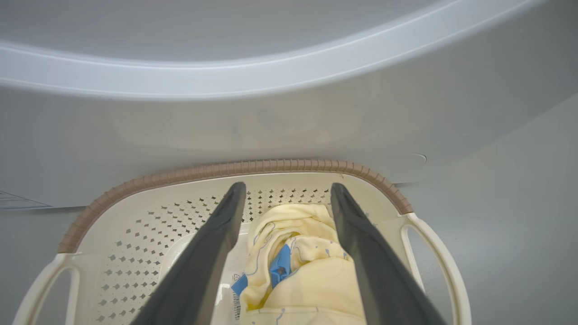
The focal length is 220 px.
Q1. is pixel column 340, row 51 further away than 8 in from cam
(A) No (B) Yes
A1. A

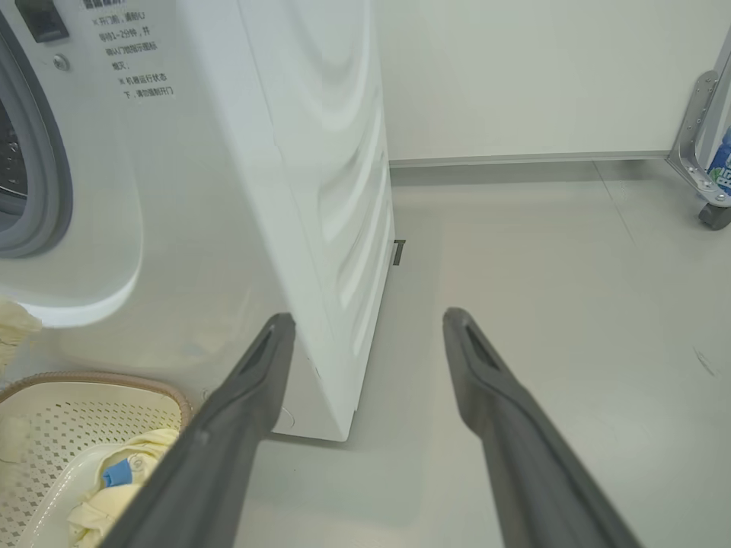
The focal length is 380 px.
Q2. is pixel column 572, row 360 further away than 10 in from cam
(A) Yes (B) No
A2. A

